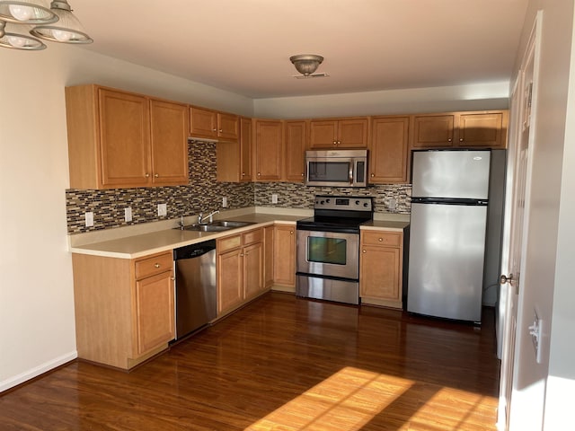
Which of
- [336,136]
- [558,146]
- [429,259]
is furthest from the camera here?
[336,136]

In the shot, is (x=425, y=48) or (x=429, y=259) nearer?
(x=425, y=48)

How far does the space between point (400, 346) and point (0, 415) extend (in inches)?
116

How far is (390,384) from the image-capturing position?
9.92 ft

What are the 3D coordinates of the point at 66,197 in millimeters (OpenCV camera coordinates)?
(-1698, -134, 3283)

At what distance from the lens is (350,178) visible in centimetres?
496

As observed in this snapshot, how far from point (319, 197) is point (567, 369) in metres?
4.57

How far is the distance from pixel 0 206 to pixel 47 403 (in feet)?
4.35

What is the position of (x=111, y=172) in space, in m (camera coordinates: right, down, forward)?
(-1.34, -0.33, 3.26)

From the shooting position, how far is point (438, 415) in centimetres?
265

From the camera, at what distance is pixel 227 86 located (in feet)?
16.2

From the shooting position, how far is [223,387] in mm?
2982

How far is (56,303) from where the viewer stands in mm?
3242

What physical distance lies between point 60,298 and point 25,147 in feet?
3.77

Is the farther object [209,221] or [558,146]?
[209,221]

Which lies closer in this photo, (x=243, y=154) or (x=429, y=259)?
(x=429, y=259)

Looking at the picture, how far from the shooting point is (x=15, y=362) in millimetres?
2977

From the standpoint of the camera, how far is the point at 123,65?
148 inches

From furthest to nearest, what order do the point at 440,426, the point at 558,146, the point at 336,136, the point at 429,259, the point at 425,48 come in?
the point at 336,136 → the point at 429,259 → the point at 425,48 → the point at 440,426 → the point at 558,146

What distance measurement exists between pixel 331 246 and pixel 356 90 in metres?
1.91

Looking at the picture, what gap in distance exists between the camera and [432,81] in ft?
15.0

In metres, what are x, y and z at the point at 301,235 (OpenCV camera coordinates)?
(0.16, 0.24, 4.99)

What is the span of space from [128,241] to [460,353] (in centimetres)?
292
